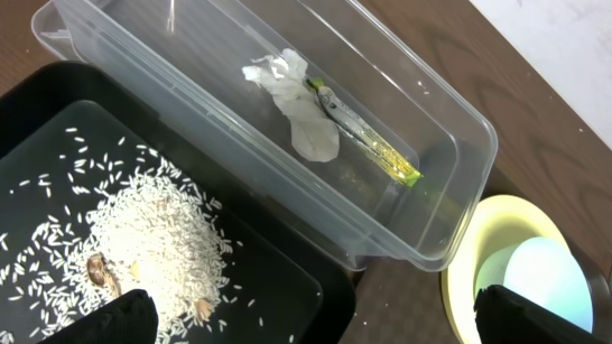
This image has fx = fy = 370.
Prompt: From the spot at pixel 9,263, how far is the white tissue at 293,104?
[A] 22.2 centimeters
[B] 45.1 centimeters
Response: [A] 22.2 centimeters

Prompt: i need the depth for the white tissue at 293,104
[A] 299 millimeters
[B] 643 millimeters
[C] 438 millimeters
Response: [A] 299 millimeters

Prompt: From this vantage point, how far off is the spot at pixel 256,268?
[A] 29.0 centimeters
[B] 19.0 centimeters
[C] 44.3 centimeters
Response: [A] 29.0 centimeters

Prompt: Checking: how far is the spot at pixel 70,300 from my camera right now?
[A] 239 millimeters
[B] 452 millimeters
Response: [A] 239 millimeters

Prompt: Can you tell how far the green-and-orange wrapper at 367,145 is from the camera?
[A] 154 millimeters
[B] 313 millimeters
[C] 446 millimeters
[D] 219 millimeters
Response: [B] 313 millimeters

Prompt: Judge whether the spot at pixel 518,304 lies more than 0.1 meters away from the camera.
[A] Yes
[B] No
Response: [B] No

